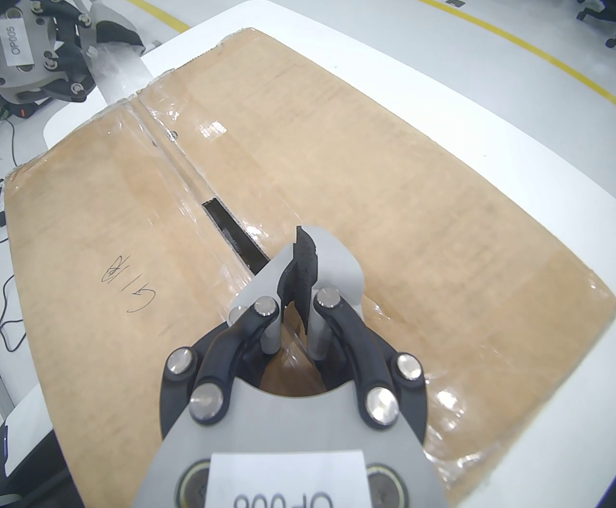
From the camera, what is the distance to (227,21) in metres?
0.48

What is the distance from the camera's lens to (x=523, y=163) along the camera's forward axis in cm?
31.4

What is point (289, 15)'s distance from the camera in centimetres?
47.2

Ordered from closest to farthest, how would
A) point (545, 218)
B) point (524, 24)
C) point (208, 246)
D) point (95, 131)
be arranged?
1. point (208, 246)
2. point (95, 131)
3. point (545, 218)
4. point (524, 24)

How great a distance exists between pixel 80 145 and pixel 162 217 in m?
0.10

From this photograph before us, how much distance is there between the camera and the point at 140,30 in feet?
5.22

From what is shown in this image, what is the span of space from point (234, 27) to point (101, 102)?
32.9 cm

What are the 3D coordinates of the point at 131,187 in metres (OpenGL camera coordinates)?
(-0.114, 0.042, -0.139)

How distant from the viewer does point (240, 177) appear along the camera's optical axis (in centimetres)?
13.7

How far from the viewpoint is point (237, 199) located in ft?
0.44

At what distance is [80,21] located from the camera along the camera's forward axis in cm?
15.4

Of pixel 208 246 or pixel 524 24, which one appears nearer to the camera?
pixel 208 246

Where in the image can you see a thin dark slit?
(230, 229)

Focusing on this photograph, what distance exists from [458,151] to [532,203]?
118mm

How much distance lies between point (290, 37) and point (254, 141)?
47.8cm

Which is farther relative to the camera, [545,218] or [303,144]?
[545,218]

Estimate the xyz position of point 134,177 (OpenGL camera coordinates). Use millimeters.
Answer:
(-114, 49, -141)

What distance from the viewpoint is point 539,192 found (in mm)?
298

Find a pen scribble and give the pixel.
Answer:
[128,284]
